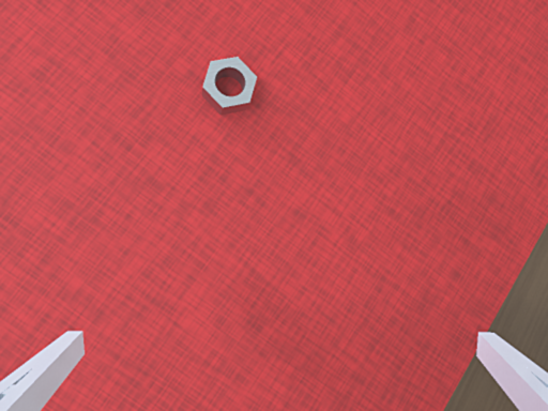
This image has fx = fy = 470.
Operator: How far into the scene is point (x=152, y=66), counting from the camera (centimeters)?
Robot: about 25.6 cm
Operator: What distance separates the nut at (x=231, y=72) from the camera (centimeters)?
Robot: about 25.6 cm
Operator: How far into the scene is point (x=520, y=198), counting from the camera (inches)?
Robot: about 11.4 in
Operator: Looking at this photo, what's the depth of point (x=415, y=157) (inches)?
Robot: about 11.0 in
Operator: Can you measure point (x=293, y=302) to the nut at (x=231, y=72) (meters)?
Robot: about 0.130 m
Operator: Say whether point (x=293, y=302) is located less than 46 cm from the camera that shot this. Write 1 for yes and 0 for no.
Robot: 1
